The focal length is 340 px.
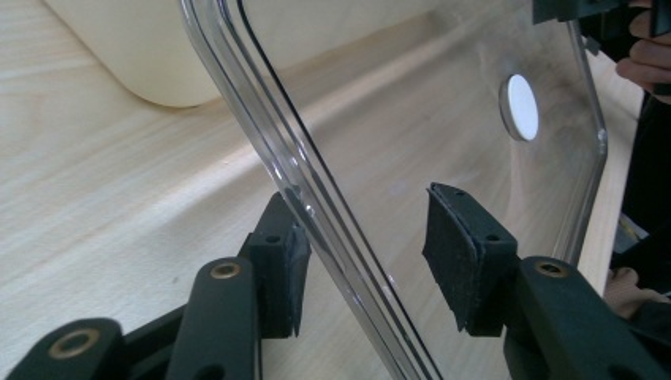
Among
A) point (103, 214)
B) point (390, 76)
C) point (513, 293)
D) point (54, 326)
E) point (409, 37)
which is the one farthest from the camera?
point (409, 37)

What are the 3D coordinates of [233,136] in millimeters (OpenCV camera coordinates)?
(-48, -25, 162)

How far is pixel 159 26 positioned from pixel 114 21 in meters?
0.020

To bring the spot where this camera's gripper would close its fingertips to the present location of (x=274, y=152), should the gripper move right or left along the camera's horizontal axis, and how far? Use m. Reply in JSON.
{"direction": "left", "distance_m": 0.025}

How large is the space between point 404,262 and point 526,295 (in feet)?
0.335

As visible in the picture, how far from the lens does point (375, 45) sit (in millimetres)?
246

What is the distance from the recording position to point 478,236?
0.244ft

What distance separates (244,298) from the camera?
6.1 cm

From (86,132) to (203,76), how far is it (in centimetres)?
5.1

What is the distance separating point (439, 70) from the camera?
264mm

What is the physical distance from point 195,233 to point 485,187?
0.555ft

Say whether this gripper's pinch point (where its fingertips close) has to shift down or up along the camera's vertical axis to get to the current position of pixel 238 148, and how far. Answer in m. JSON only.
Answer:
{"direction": "up", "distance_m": 0.027}

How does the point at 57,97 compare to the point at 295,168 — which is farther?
the point at 57,97

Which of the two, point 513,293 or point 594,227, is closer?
point 513,293

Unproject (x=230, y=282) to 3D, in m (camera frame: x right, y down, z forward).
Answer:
(-0.020, 0.018, 0.065)

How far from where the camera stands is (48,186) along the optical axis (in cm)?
12.2

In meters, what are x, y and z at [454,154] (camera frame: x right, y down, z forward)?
(0.077, -0.023, 0.221)

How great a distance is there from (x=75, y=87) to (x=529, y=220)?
250mm

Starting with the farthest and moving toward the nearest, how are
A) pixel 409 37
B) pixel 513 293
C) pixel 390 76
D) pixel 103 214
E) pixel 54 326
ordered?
pixel 409 37 > pixel 390 76 > pixel 103 214 > pixel 54 326 > pixel 513 293

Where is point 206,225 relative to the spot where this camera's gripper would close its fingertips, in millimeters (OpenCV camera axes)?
(-61, 7, 23)

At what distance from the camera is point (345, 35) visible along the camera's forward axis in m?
0.214

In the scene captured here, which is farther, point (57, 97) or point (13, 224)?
point (57, 97)

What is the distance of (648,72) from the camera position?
0.280 metres

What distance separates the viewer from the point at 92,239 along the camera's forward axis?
4.69 inches

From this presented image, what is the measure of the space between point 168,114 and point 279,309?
0.387ft

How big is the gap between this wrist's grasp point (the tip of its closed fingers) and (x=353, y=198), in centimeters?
5.9

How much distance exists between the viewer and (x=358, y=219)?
6.57 inches
